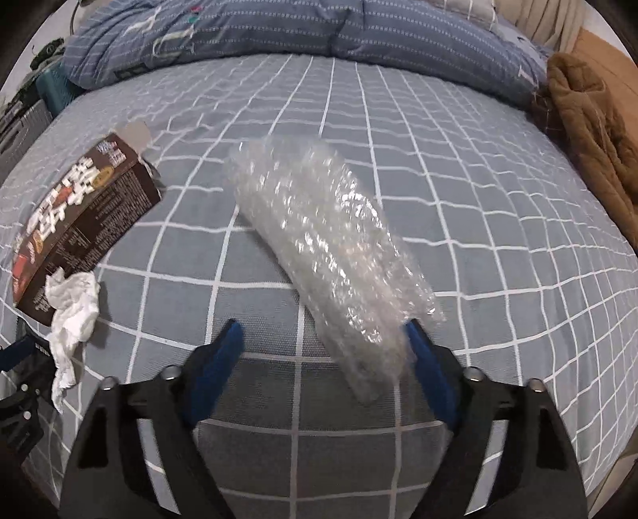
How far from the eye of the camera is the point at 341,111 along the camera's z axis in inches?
10.04

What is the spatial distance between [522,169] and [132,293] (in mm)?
439

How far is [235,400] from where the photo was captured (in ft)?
0.325

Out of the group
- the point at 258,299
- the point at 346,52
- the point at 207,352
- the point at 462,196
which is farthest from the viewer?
the point at 346,52

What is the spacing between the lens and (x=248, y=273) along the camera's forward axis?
13.4 centimetres

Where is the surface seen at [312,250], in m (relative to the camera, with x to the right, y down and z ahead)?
(-0.006, -0.005, 0.120)

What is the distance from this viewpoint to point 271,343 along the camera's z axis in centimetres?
11.5

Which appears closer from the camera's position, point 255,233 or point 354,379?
point 354,379

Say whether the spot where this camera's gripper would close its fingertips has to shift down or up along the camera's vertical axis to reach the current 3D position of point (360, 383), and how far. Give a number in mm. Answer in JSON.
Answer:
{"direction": "down", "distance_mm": 22}

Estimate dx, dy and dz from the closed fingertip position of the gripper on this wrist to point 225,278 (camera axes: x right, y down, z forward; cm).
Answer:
(-5.7, -2.6, 0.1)

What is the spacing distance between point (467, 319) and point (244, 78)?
46.3cm

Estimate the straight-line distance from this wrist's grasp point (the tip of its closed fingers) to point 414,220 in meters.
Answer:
0.097

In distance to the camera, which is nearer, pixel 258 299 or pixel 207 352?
pixel 207 352

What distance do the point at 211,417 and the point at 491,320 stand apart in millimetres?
173

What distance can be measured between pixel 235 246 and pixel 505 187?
271mm

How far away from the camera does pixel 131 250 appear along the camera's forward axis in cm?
13.2

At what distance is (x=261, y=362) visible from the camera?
0.361 ft

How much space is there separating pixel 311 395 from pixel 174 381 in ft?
0.213

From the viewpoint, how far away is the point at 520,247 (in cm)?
16.5

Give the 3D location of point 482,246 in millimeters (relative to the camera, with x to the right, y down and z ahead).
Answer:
(120, -11, 160)

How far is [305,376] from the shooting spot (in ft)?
0.356

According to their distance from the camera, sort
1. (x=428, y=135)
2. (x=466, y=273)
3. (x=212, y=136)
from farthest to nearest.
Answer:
1. (x=428, y=135)
2. (x=212, y=136)
3. (x=466, y=273)

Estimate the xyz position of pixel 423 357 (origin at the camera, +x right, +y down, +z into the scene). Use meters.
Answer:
(0.038, 0.037, 0.084)

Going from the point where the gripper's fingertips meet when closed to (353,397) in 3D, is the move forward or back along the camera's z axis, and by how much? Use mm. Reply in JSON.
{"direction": "back", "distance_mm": 24}

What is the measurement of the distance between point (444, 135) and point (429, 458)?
32.2 cm

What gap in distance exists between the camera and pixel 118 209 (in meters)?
0.123

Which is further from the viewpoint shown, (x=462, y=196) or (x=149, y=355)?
(x=462, y=196)
